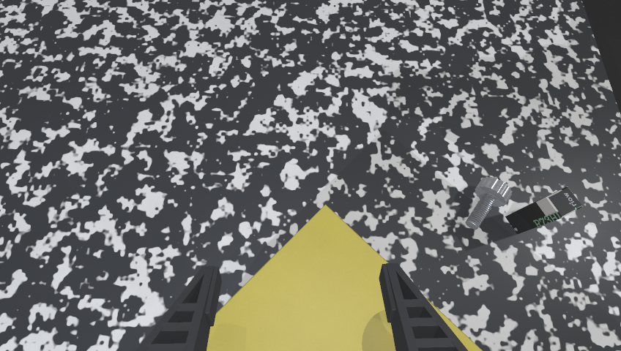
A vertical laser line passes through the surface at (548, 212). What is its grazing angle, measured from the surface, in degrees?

0

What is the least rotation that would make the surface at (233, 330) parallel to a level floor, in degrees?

0

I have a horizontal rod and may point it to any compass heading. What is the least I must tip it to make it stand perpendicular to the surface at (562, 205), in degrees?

90

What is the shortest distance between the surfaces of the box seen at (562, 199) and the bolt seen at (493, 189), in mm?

8

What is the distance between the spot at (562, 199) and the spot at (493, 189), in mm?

44

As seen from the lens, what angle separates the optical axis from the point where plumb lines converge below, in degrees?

21

